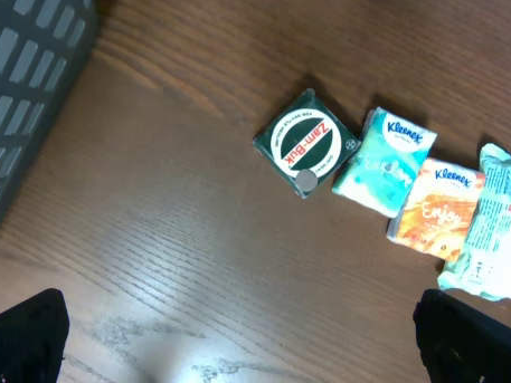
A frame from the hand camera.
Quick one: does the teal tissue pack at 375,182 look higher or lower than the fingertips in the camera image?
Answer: higher
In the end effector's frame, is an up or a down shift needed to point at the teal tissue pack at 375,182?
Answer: down
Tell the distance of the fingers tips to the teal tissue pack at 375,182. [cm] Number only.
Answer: 21.7
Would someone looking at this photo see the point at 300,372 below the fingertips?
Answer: yes
